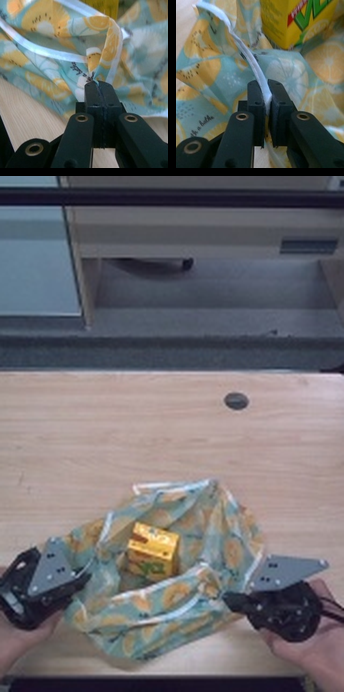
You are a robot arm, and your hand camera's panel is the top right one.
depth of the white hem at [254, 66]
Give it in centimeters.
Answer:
9.4 cm, roughly.
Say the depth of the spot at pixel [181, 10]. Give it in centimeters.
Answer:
25.3 cm, roughly.
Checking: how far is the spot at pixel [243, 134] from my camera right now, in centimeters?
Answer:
It's 6.0 cm away.
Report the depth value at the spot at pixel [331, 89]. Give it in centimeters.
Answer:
It's about 16.8 cm away.
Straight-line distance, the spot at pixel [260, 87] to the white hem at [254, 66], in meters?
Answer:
Looks like 0.014 m.
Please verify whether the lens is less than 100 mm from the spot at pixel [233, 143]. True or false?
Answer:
true
